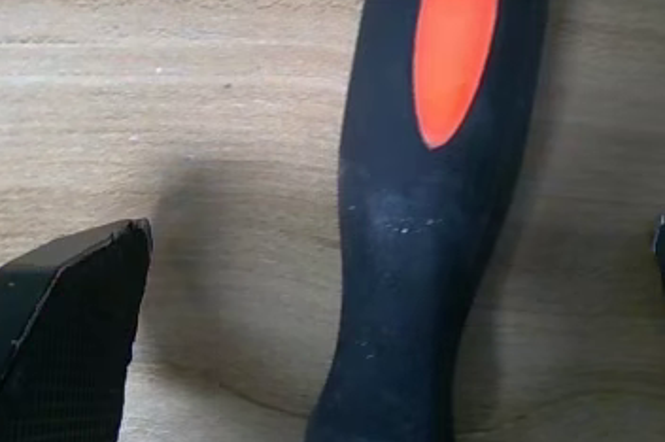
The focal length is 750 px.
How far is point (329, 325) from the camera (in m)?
0.108
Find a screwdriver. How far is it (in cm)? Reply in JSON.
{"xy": [443, 82], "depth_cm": 9.2}
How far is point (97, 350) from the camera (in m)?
0.083
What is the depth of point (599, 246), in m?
0.108
